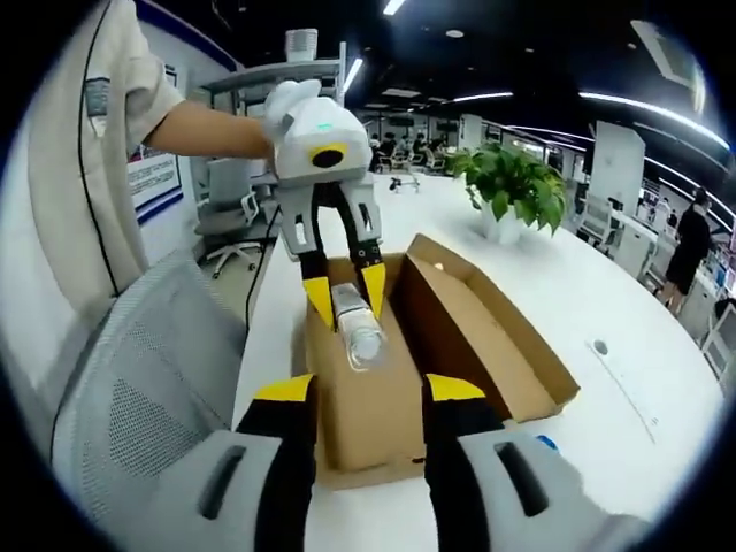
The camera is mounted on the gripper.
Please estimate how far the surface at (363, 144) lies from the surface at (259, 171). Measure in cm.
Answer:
246.2 cm
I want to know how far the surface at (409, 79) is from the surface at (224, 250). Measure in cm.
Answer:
535.6 cm
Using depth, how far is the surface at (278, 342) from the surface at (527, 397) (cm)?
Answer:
33.2 cm
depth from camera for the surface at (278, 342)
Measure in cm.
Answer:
33.0 cm
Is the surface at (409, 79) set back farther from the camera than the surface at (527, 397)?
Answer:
yes
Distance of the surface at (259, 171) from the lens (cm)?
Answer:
214.5 cm
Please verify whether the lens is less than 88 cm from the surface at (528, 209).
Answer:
yes
